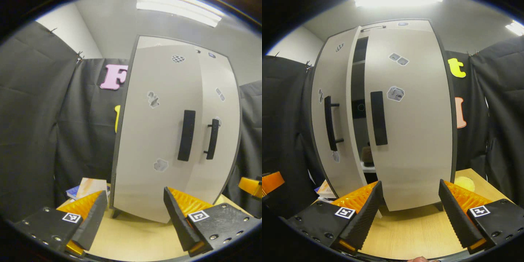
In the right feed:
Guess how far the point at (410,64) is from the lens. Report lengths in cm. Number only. 27.9
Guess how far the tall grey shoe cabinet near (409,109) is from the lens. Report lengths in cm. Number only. 29.6
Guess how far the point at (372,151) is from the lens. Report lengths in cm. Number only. 29.5
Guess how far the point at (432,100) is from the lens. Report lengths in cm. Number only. 29.7
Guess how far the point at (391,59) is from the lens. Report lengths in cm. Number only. 27.3
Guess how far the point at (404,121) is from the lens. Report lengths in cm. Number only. 29.8
